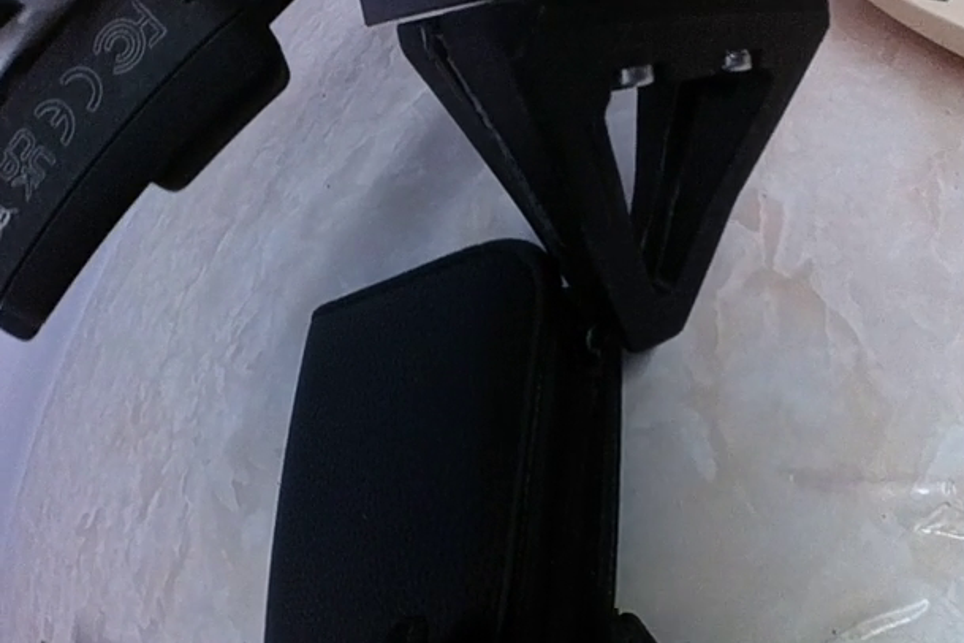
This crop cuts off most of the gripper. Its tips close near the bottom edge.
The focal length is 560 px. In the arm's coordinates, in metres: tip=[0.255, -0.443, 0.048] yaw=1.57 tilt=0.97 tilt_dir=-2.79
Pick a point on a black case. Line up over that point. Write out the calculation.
Black case: at (445, 563)
Going straight down, the gripper lands at: (514, 639)
Error right in the picture ≈ -0.015 m
Error up in the picture ≈ 0.015 m
Picture right, in the arm's axes = (cos(yaw), sin(yaw)) = (cos(1.57), sin(1.57)) = (0.001, 1.000)
Picture up, in the arm's axes = (-sin(yaw), cos(yaw)) = (-1.000, 0.001)
Move = error right · picture right + error up · picture up = -0.015 · (0.001, 1.000) + 0.015 · (-1.000, 0.001) = (-0.015, -0.015) m
Goal = tip + move = (0.255, -0.443) + (-0.015, -0.015) = (0.240, -0.458) m
Length of the move = √((-0.015)² + (-0.015)²) = 0.021 m
Lined up to begin with (within 0.02 m)? 0.021 ≥ 0.02, so no
